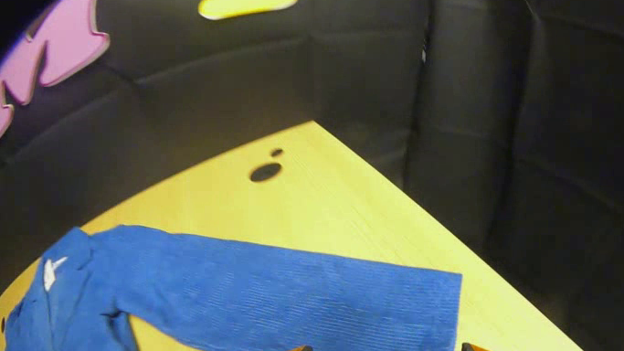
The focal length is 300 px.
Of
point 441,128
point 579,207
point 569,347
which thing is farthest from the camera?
point 441,128

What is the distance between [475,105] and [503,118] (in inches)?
2.85

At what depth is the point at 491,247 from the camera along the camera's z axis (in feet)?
2.08

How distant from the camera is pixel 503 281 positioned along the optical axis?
21.1cm

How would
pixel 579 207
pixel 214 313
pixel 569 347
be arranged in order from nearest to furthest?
pixel 569 347, pixel 214 313, pixel 579 207

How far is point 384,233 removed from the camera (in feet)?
0.96

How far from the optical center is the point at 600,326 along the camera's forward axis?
1.084ft

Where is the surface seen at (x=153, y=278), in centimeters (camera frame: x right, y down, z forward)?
(-19.8, 12.2, 29.6)

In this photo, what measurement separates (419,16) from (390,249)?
1.938 ft

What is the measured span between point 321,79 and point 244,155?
22.4 cm

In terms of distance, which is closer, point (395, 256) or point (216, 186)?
point (395, 256)

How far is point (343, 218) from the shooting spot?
1.062 ft

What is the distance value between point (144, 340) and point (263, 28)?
53.3cm

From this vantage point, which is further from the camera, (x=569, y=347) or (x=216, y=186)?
(x=216, y=186)

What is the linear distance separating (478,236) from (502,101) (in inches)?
16.43

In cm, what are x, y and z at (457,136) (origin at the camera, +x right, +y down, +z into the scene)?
(33.7, -11.9, 63.7)

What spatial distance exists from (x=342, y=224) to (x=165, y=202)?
313 mm

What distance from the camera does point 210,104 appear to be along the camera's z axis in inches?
19.85

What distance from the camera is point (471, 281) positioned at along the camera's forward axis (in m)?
0.22

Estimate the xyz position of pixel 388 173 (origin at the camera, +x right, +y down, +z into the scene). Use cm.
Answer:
(21.1, -1.0, 79.6)

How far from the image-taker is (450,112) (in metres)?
0.62

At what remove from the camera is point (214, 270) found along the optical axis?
292 millimetres

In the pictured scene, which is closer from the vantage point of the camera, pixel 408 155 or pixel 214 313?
pixel 214 313
